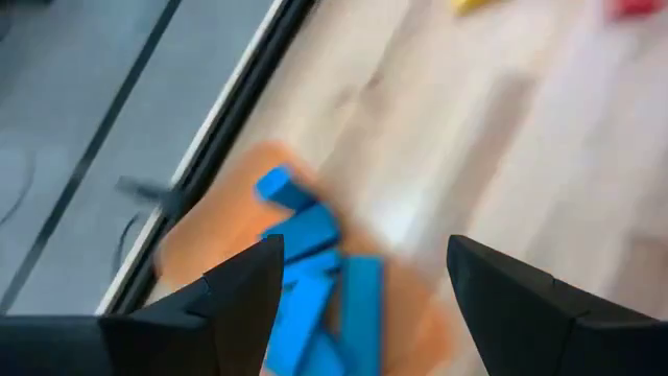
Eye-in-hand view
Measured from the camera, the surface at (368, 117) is 0.3 metres away.
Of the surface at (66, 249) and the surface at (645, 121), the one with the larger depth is the surface at (66, 249).
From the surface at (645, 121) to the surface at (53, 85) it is 2.4 metres.
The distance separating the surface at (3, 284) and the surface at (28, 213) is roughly 0.3 metres.
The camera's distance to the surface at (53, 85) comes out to 1.8 metres.
